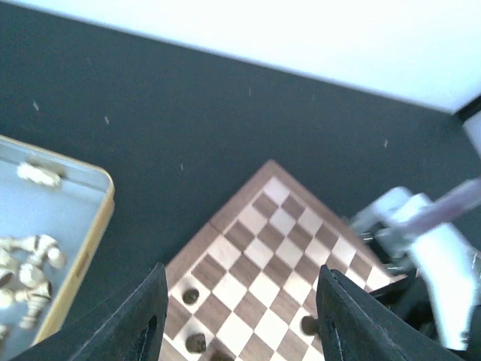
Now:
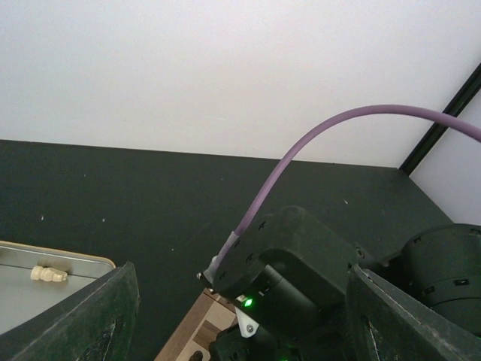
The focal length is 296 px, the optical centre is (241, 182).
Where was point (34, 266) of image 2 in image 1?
[22, 162]
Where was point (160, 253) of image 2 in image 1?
[167, 169]
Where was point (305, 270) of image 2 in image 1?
moved
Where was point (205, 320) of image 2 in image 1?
[207, 253]
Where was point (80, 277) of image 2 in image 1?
[74, 184]
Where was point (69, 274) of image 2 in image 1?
[62, 178]
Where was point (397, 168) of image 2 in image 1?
[452, 114]
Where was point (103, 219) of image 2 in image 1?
[105, 119]
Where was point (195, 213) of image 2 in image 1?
[212, 129]
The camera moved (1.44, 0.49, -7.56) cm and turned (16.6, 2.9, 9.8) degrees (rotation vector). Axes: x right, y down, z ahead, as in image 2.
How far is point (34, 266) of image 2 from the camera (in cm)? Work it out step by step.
In image 1: (22, 162)
Lens distortion: small
With the camera's turn undone = (22, 162) rotated by (-16.6, -2.9, -9.8) degrees = (-5, 292)
Disparity in x = -5 - 34 = -39 px
Pixels from centre = -5 - 241 = -246 px
Depth = (focal length * move right - pixels from centre * move ahead) / disparity = (296 * 1.44 - (-246) * (-7.56)) / (-39) = (426.24 - 1859.76) / (-39) = -1433.52 / (-39) = 36.8 cm
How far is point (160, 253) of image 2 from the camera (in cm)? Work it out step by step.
In image 1: (167, 169)
Lens distortion: small
With the camera's turn undone = (167, 169) rotated by (-16.6, -2.9, -9.8) degrees = (154, 271)
Disparity in y = 271 - 253 = 18 px
Pixels from centre = 271 - 182 = 89 px
Depth = (focal length * move down - pixels from centre * move ahead) / disparity = (296 * 0.49 - 89 * (-7.56)) / 18 = (145.04 - (-672.84)) / 18 = 817.88 / 18 = 45.4 cm
